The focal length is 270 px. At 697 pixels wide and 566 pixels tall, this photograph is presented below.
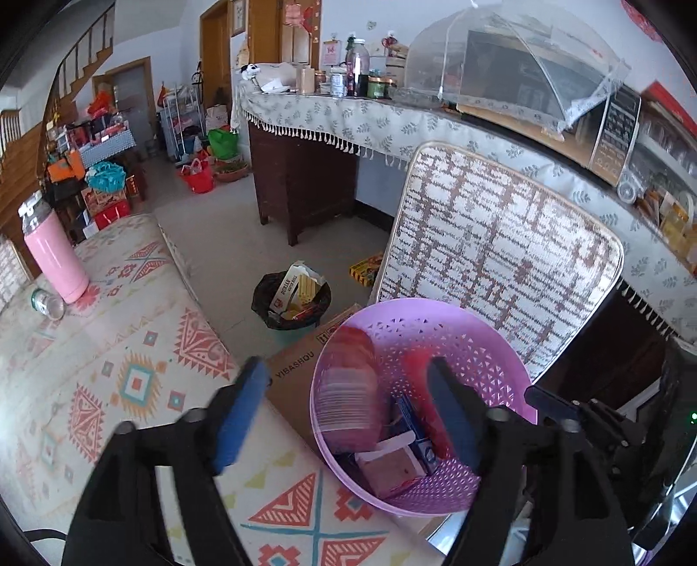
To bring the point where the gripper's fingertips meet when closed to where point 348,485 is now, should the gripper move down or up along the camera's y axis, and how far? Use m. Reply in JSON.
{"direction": "down", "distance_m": 0.100}

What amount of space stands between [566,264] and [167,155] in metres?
4.422

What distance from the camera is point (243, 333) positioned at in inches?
44.93

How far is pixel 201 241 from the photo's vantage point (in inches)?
62.97

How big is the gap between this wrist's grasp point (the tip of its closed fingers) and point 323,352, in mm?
85

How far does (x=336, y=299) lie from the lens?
1308mm

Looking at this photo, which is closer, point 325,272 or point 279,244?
point 325,272

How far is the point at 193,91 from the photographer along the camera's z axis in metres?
2.350

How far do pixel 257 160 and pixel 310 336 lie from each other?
1.252 meters

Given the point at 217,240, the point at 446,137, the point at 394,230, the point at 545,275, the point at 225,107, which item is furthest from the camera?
the point at 225,107

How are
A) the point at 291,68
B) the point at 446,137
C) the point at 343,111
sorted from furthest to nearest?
the point at 291,68
the point at 343,111
the point at 446,137

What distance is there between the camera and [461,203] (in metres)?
0.398

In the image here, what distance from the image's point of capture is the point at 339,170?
148.6 cm

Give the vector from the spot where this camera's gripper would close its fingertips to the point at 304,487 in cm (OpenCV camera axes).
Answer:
(-3.2, 11.5, 2.9)

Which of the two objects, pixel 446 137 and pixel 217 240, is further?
pixel 217 240

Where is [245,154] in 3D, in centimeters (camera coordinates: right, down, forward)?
(-108.0, -142.7, 241.9)

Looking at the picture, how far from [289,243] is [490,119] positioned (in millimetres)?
1293

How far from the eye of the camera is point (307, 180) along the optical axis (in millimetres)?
1371

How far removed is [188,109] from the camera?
8.178 feet

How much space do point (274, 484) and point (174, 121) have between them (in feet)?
13.155

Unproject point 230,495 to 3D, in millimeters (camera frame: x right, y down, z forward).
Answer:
(-90, 159, 146)

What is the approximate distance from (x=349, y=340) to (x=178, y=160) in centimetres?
387.1

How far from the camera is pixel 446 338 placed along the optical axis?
11.72 inches

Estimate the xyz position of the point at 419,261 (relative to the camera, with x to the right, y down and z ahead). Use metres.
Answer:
(0.139, -0.055, 0.503)

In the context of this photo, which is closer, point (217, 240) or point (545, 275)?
point (545, 275)

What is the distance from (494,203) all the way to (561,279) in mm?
165

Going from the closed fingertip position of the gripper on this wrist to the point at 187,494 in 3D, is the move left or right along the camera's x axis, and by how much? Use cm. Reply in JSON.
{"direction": "left", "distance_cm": 3.9}
